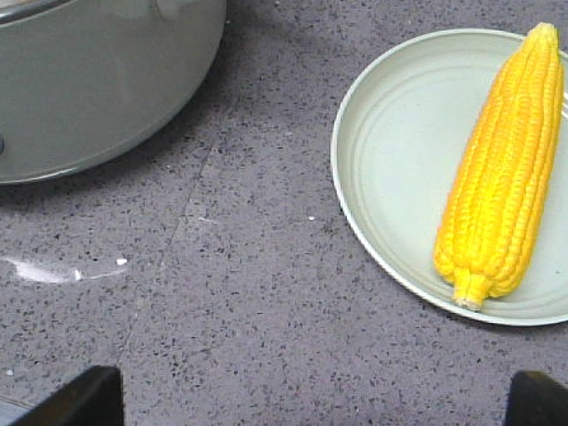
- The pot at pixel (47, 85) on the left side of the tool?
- yes
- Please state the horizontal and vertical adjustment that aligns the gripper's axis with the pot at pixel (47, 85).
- left 11.7 centimeters and up 4.2 centimeters
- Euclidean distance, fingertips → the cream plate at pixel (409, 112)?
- 30.7 centimeters
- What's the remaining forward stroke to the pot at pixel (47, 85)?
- 18.7 centimeters
